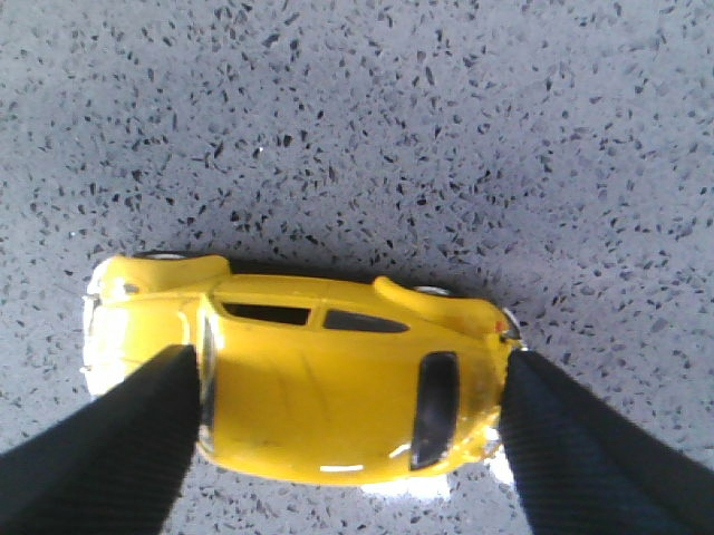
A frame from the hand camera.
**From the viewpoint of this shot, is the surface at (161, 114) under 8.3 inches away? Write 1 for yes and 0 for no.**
1

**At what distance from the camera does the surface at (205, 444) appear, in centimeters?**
11.1 centimeters

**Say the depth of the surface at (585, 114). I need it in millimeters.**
137 millimeters

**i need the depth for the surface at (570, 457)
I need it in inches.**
3.4 inches

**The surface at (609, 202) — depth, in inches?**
5.5 inches

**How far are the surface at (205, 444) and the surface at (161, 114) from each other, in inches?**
3.3 inches

